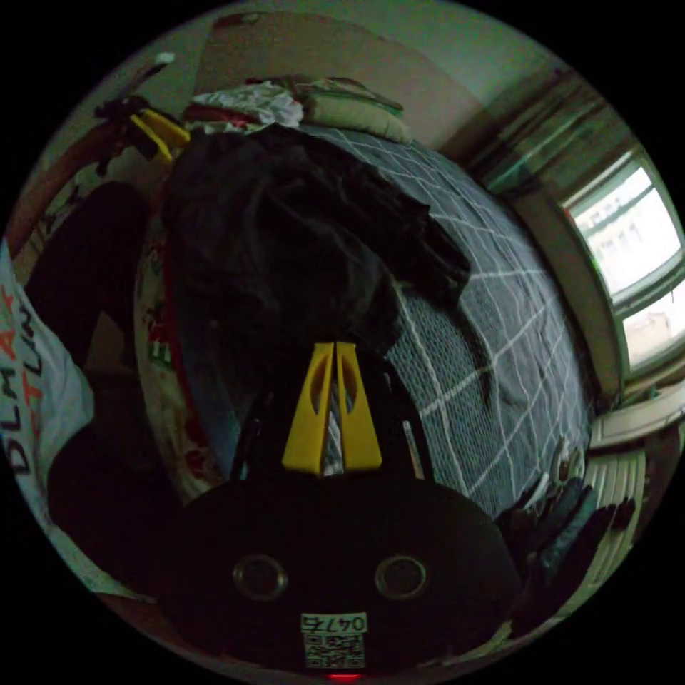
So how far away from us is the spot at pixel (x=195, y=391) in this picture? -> Roughly 16.4 centimeters from the viewpoint.
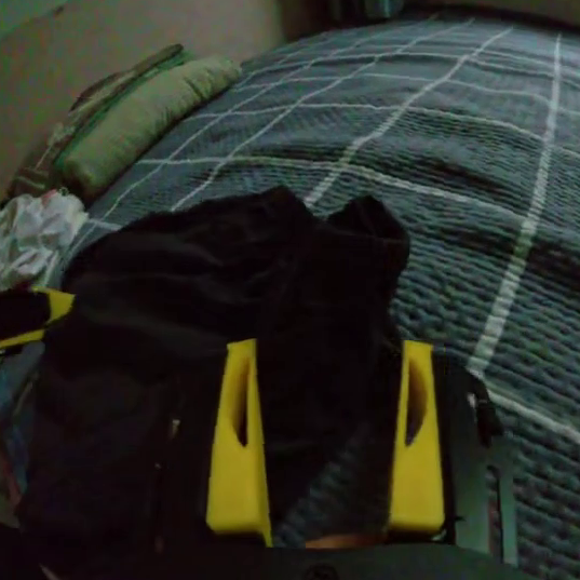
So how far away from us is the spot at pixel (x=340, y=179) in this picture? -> Roughly 29.0 centimeters from the viewpoint.
